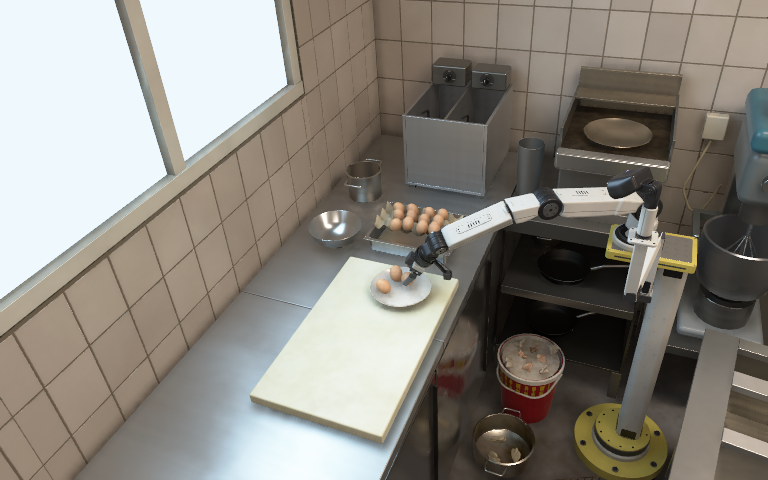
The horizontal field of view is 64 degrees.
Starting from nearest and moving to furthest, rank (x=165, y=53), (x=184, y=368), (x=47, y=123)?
(x=47, y=123)
(x=165, y=53)
(x=184, y=368)

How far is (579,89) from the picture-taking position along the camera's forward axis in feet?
8.057

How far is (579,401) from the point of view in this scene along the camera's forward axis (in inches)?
107.51

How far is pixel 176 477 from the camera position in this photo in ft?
5.040

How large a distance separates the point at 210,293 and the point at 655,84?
5.937 ft

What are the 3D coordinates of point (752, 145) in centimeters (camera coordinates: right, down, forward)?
(117.7, -30.2, 196.9)

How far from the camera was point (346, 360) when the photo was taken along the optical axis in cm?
177.4

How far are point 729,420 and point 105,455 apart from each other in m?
1.936

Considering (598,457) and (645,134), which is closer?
(645,134)

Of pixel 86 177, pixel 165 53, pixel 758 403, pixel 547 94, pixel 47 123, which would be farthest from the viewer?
pixel 547 94

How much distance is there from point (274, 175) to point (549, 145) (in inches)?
49.49

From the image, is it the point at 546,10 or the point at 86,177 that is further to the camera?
the point at 546,10

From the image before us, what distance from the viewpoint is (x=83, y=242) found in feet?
4.848

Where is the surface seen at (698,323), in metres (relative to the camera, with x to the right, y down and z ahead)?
(1.224, 0.325, 2.398)

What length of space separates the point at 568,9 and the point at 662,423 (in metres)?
1.748

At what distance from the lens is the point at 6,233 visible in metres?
1.306

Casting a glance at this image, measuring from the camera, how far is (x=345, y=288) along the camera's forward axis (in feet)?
6.674

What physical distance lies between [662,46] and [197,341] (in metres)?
1.977

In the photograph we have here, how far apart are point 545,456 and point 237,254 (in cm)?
149.4

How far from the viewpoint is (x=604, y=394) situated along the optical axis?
2.754 metres

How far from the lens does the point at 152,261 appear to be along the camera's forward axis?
168.1 cm

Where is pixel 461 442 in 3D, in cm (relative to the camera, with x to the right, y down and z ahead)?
(32.6, 85.3, 259.5)

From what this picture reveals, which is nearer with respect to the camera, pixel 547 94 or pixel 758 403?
pixel 758 403
